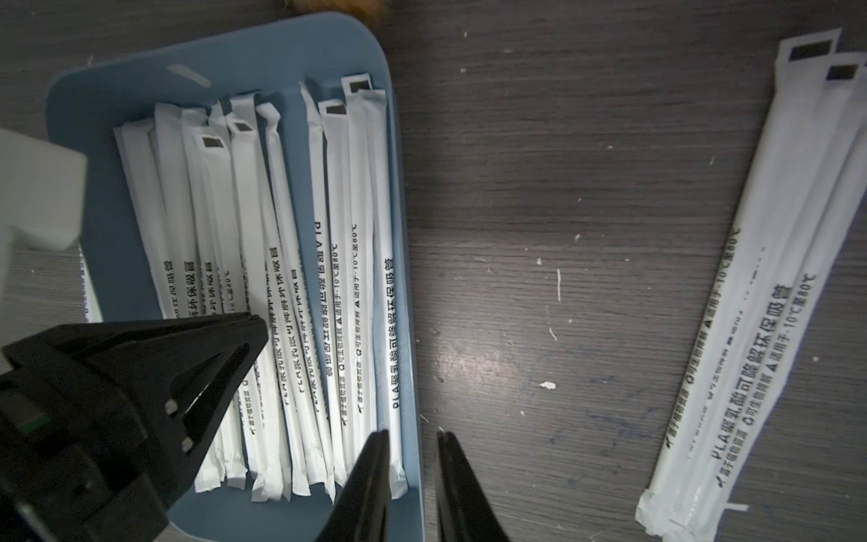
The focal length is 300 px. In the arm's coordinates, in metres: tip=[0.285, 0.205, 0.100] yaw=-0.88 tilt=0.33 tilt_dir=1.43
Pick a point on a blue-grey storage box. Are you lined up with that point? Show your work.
Blue-grey storage box: pixel (314, 48)
Where the gripper would land: (457, 330)
Error right in the picture ~ -0.063 m
Error up in the picture ~ 0.130 m
Picture right, in the arm's axes = (cos(yaw), sin(yaw)) = (cos(-0.88), sin(-0.88)) = (0.637, -0.771)
Picture up, in the arm's axes = (-sin(yaw), cos(yaw)) = (0.771, 0.637)
Move = error right * picture right + error up * picture up = -0.063 * (0.637, -0.771) + 0.130 * (0.771, 0.637) = (0.060, 0.131) m
New position = tip + move = (0.285, 0.205) + (0.060, 0.131) = (0.345, 0.336) m
Length of the move = sqrt(0.060**2 + 0.131**2) = 0.144 m
Lined up (within 0.02 m)? 0.144 >= 0.02, so no
